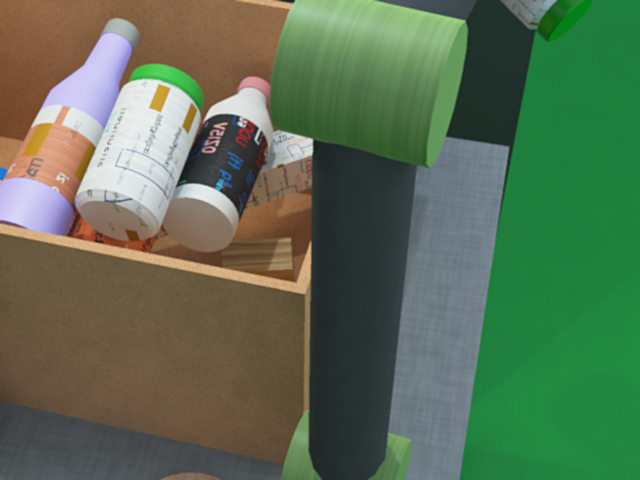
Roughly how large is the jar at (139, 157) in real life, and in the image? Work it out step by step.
Actual size ≈ 13.7 cm
Endpoints: (108, 235), (175, 69)
Size in the image = sqrt((175 - 108)^2 + (235 - 69)^2) = 179 px
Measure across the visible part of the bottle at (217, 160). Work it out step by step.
Actual size ≈ 5.8 cm
Endpoints: (190, 149), (257, 176)
Size in the image = sqrt((257 - 190)^2 + (176 - 149)^2) = 72 px
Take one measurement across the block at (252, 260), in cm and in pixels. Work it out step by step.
Actual size ≈ 6.1 cm
Endpoints: (222, 260), (291, 260)
Size in the image = 291 - 222 = 69 px
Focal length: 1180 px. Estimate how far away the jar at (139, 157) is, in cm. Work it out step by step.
Distance = focal length * actual size / size in the image = 1180 * 13.7 / 179 = 90.3 cm
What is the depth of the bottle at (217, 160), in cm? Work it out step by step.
Distance = focal length * actual size / size in the image = 1180 * 5.8 / 72 = 95.1 cm
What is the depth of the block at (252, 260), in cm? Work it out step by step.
Distance = focal length * actual size / size in the image = 1180 * 6.1 / 69 = 104.3 cm
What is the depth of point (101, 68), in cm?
96.0
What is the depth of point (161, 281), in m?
0.803
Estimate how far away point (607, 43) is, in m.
2.562
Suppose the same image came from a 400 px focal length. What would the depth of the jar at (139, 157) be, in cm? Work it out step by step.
Distance = focal length * actual size / size in the image = 400 * 13.7 / 179 = 30.6 cm
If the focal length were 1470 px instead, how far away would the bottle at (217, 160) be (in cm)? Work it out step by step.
Distance = focal length * actual size / size in the image = 1470 * 5.8 / 72 = 118.4 cm
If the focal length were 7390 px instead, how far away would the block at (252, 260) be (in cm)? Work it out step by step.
Distance = focal length * actual size / size in the image = 7390 * 6.1 / 69 = 653.3 cm
